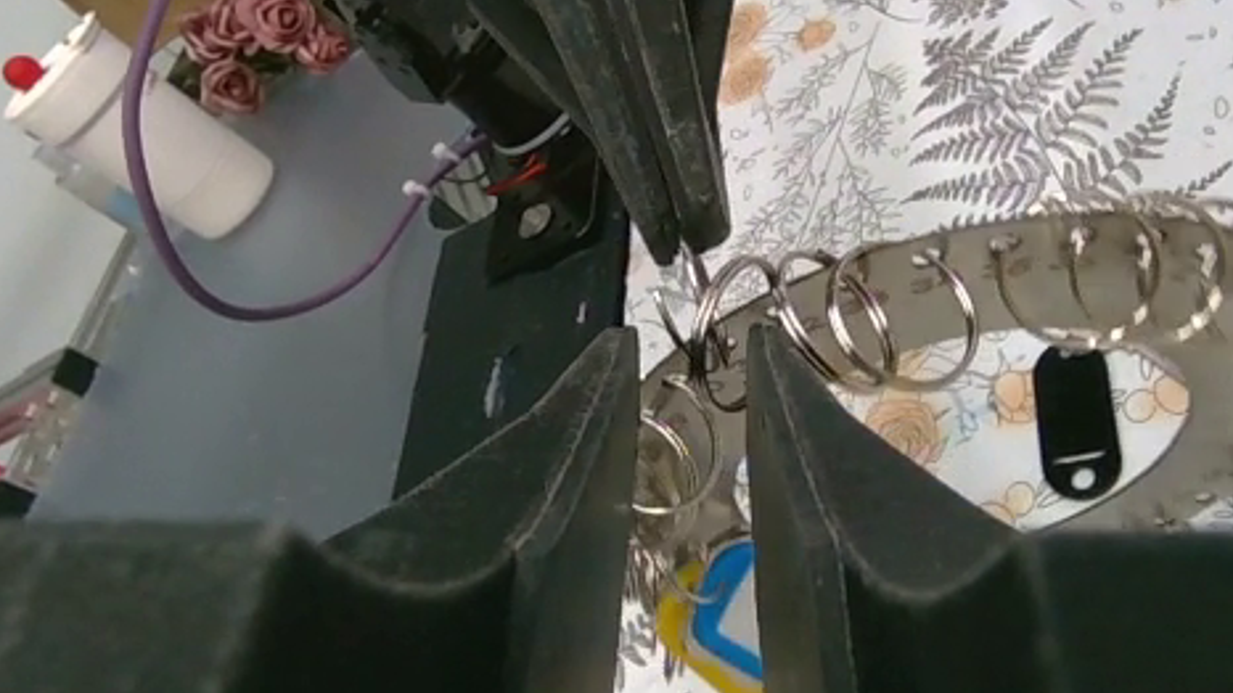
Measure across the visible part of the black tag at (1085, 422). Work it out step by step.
Actual span ≈ 2.1 cm
Endpoints: (1037, 426), (1114, 421)
Span in the image = sqrt((1114 - 1037)^2 + (426 - 421)^2) = 77 px
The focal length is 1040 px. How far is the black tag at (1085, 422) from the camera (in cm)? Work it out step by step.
Depth = focal length * actual span / span in the image = 1040 * 2.1 / 77 = 28.4 cm
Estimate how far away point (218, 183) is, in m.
0.742
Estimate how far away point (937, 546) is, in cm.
7.3
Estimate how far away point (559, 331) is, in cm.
46.4
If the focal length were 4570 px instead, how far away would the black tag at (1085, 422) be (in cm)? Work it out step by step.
Depth = focal length * actual span / span in the image = 4570 * 2.1 / 77 = 124.6 cm
